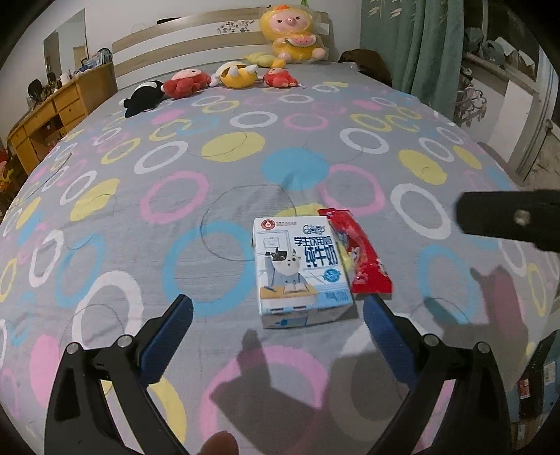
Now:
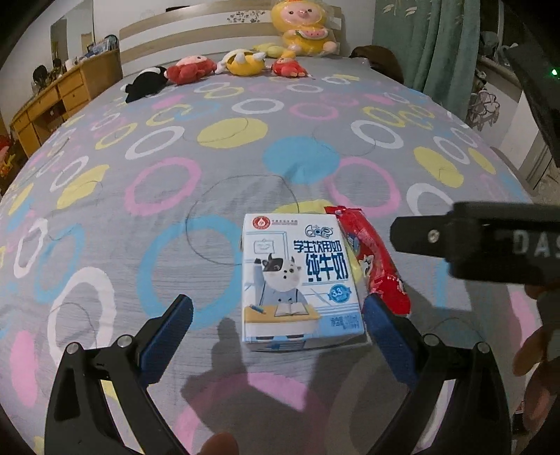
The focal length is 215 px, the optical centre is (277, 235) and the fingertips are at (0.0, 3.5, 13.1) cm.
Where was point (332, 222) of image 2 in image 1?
[324, 222]
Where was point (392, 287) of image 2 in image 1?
[374, 271]
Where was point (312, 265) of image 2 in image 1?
[309, 255]
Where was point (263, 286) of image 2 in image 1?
[273, 272]
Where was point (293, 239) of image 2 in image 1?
[294, 236]
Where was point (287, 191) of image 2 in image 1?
[285, 198]
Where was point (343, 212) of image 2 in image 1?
[333, 213]
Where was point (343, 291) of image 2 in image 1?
[334, 273]
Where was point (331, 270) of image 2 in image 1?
[324, 258]
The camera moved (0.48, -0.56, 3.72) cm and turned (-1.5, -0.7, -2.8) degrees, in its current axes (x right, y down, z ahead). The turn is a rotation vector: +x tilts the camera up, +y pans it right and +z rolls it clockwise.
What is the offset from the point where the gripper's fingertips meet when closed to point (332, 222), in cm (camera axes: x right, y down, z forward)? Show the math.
In image 1: (324, 222)
Lens distortion: small
Corrected for the turn = (324, 222) rotated by (1.5, 0.7, 2.8) degrees = (328, 219)
Shift in x = 328 - 332 = -4 px, too small to triangulate
Estimated depth ~ 14.4 cm
Right of the camera = (x - centre x) * depth / focal length = (332 - 277) * 14.4 / 215 = 3.7 cm
Down from the camera = (y - centre y) * depth / focal length = (222 - 235) * 14.4 / 215 = -0.9 cm
Offset = (right, down, depth) - fingertips = (3.7, -0.9, 14.4) - (0.0, 3.5, 13.1) = (3.7, -4.4, 1.3) cm
Would closing now pinch that exact spot? no
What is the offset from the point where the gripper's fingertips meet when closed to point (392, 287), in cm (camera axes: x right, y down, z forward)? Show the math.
In image 1: (374, 271)
Lens distortion: too large to triangulate
Estimated depth ~ 12.5 cm
Right of the camera ~ 7.6 cm
Down from the camera ~ 3.5 cm
Offset = (right, down, depth) - fingertips = (7.6, 3.5, 12.5) - (0.0, 3.5, 13.1) = (7.6, 0.0, -0.6) cm
Would closing now pinch that exact spot? no
